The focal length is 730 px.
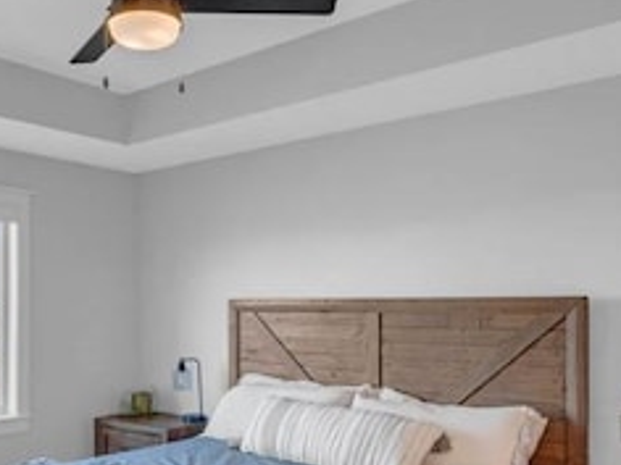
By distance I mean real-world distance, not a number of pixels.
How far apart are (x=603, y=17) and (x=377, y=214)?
155 cm

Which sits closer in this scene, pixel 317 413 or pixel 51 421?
pixel 317 413

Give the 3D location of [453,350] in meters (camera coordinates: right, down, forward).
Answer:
(0.68, 0.60, 3.72)

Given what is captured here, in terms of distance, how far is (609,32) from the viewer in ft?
9.73

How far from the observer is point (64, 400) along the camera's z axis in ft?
15.0

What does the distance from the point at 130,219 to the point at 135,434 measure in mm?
1628

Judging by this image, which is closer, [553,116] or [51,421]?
[553,116]

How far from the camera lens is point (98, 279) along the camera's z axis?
489cm

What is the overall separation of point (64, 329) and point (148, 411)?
806 mm

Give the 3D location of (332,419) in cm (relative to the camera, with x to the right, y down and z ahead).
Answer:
(9, 87, 335)

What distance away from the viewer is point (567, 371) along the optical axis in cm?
344

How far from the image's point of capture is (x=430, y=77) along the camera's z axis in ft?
11.1

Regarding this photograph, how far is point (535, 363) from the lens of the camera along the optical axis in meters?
3.51

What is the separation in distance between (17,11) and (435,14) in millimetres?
1772

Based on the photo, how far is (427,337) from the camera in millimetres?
3810

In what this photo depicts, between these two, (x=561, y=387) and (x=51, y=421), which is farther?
(x=51, y=421)

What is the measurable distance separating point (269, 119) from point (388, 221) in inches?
33.0

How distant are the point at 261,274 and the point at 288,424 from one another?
1281 mm

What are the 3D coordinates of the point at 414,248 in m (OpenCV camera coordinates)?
(0.51, 0.10, 3.98)

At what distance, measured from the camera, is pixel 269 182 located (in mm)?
4566

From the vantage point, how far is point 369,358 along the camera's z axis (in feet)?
13.0
